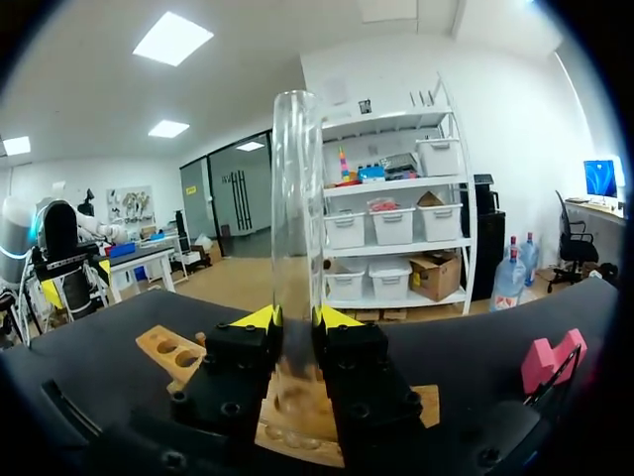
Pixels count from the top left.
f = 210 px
Between the surface at 270,113 and the test tube @ 295,228, what's closest to the camera? The test tube @ 295,228.
what is distance of the surface at 378,127 to the camera
(in feet) 4.7 ft.
What is the depth value of the wooden rack @ 169,351? (in feet) 0.4 ft.
Compared with the surface at 235,331, is the surface at 333,145 farther from the camera? Yes.
Which has the larger distance to the camera, the surface at 152,177 or the surface at 261,291? The surface at 152,177.
Let me know the depth of the surface at 467,329. (in feet) 0.6 ft.
Any idea how far the test tube @ 295,228 is from the wooden rack @ 169,351? (in feet) 0.5 ft.
